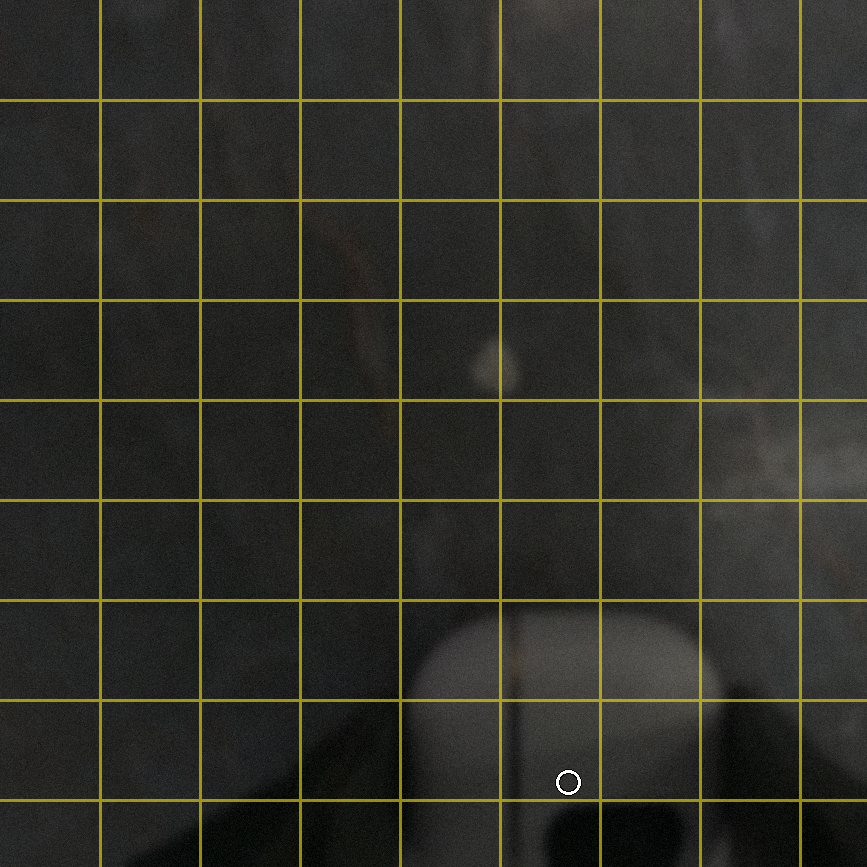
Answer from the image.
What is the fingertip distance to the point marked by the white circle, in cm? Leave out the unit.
1.6
